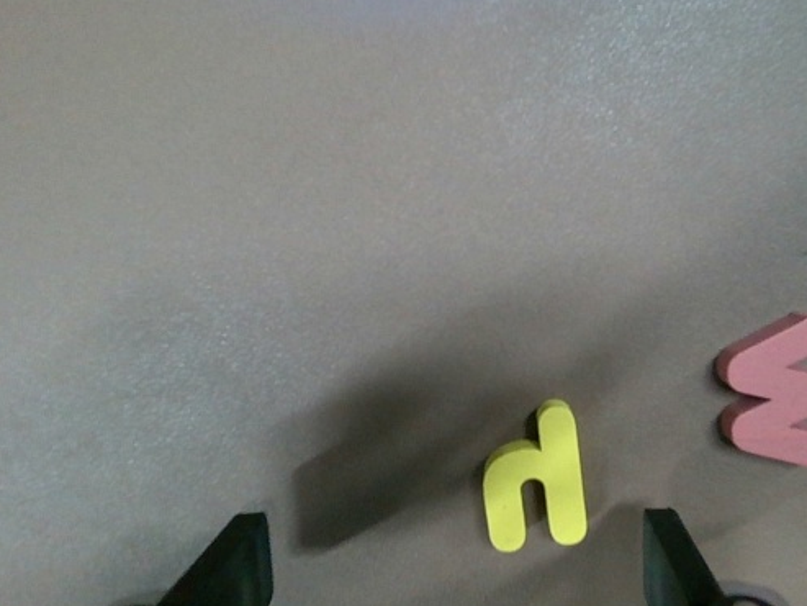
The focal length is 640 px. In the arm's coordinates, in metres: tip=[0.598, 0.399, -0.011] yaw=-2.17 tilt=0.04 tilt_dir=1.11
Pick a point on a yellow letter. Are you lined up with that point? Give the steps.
Yellow letter: pixel (549, 462)
Spot straight below the gripper: (457, 519)
Error right in the picture ≈ 0.023 m
Error up in the picture ≈ 0.021 m
Picture right, in the arm's axes = (cos(yaw), sin(yaw)) = (cos(-2.17), sin(-2.17)) = (-0.564, -0.826)
Picture up, in the arm's axes = (-sin(yaw), cos(yaw)) = (0.826, -0.564)
Move = error right × picture right + error up × picture up = 0.023 × (-0.564, -0.826) + 0.021 × (0.826, -0.564) = (0.004, -0.031) m
New position = tip + move = (0.598, 0.399) + (0.004, -0.031) = (0.602, 0.368) m
Distance to move = √(0.004² + (-0.031)²) = 0.031 m
Lined up (within 0.02 m)? 0.031 ≥ 0.02, so no
